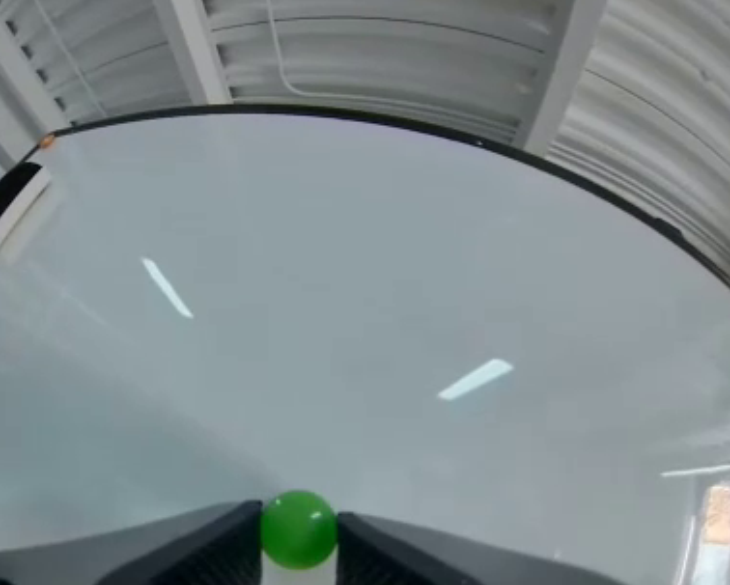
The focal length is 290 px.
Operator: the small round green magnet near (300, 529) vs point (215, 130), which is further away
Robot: point (215, 130)
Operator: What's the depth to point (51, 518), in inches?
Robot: 2.7 in
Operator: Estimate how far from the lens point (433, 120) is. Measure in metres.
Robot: 1.393 m
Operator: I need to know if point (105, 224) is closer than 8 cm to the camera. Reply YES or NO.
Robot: NO
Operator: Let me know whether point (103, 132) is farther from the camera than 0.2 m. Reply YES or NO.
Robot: YES
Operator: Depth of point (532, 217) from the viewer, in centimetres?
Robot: 22.3 cm
